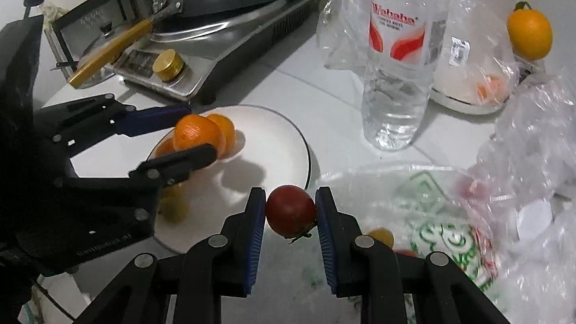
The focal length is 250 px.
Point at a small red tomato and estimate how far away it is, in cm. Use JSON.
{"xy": [291, 210], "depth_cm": 10.8}
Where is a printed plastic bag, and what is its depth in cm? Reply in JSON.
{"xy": [435, 228], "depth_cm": 18.4}
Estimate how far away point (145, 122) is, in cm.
16.0
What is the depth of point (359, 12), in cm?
26.7
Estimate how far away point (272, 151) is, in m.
0.26
